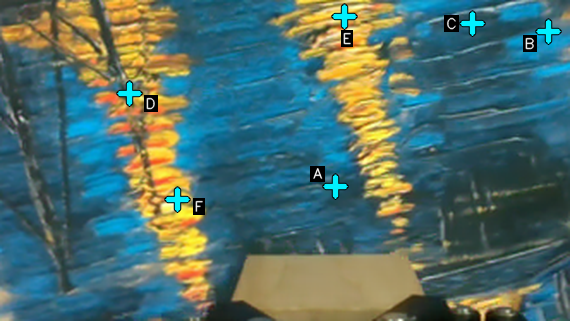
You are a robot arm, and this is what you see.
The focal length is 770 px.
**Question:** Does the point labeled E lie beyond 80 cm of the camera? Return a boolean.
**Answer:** false

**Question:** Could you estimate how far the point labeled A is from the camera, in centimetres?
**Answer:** about 41.0 cm

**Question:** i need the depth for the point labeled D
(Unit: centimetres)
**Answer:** about 39.2 cm

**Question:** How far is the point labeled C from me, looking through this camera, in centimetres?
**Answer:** about 39.4 cm

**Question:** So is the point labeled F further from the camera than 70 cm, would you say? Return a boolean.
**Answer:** false

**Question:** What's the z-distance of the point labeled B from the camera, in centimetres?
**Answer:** about 39.7 cm

